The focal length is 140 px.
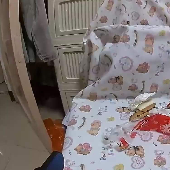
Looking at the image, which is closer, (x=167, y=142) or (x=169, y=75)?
(x=167, y=142)

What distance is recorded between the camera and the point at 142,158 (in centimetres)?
20.7

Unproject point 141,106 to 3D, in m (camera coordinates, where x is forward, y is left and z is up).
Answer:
(0.308, -0.134, -0.050)

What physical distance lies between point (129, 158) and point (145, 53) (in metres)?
0.234

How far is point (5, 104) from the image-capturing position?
4.490 ft

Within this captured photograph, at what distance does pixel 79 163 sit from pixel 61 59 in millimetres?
559

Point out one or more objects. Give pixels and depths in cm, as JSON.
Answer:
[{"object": "crumpled white tissue", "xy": [144, 97], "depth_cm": 30.7}, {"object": "orange bag", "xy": [54, 132], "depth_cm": 72.6}, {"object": "bear-print cloth", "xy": [146, 164], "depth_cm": 19.3}]

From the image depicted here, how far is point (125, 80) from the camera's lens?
333 mm

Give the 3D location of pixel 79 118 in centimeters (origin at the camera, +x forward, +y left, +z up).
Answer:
(33.3, 1.4, -7.9)

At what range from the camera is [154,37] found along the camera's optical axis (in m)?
0.292

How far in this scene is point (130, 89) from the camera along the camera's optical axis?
352mm

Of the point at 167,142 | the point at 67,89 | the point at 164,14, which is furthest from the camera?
the point at 67,89

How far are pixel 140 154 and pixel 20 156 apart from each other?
0.810m

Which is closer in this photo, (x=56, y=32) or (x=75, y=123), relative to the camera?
(x=75, y=123)

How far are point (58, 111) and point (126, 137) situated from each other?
0.935 metres

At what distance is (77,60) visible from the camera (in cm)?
68.2

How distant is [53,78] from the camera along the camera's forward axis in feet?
3.806

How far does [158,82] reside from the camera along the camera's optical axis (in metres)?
0.332
